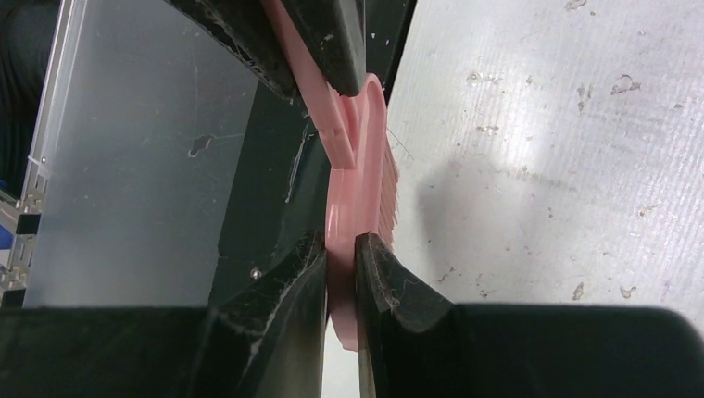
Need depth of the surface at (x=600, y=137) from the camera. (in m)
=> 0.235
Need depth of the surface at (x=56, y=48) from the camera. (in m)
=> 0.569
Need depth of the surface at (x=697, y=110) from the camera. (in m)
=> 0.212
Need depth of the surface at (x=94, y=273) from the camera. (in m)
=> 0.506
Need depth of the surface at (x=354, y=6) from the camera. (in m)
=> 0.083
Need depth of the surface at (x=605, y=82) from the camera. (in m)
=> 0.235
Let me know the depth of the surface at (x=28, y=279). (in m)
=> 0.603
